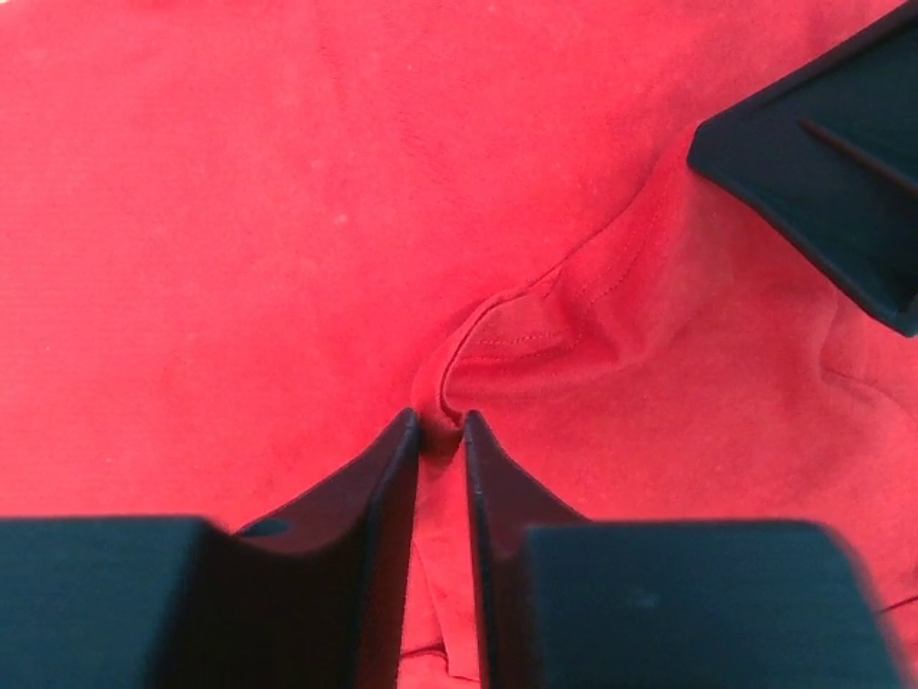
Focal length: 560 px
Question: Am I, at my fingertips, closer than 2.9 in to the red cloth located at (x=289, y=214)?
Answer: no

